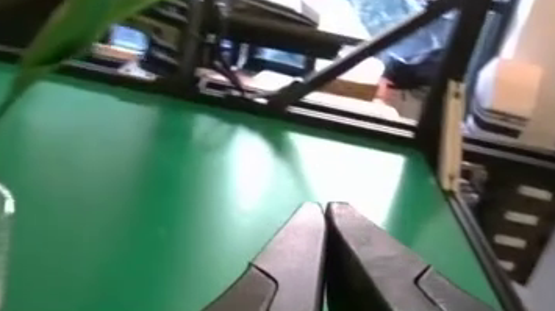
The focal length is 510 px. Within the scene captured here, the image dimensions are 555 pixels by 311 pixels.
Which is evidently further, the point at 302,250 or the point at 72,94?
the point at 72,94

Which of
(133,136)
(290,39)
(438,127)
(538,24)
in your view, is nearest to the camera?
(133,136)

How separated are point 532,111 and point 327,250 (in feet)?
13.40

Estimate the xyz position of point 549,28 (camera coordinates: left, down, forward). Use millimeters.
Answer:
(-1905, -887, 3495)

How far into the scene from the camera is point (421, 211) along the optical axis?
574 mm

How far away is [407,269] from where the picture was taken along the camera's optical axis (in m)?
0.07

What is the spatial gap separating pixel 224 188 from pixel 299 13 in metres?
0.72

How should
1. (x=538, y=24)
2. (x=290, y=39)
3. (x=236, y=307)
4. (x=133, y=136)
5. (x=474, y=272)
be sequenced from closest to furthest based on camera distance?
(x=236, y=307) < (x=474, y=272) < (x=133, y=136) < (x=290, y=39) < (x=538, y=24)

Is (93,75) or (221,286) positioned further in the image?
(93,75)

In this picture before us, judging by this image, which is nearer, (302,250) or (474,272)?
(302,250)

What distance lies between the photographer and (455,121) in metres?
0.69

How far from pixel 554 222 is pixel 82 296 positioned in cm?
71.0

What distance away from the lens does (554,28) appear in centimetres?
349.4

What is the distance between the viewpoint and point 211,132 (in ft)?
2.15

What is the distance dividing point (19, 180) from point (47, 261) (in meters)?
0.13

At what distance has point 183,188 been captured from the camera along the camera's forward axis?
20.44 inches

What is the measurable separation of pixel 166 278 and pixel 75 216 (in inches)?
4.32

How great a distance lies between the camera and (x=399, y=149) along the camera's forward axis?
73.5cm

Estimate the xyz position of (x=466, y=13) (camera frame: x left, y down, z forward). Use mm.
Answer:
(-253, -190, 669)

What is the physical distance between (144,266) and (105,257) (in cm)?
3.2

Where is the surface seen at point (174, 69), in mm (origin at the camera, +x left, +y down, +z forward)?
(149, -124, 726)

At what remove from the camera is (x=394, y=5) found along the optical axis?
3.60m

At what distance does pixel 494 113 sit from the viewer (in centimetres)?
348.9
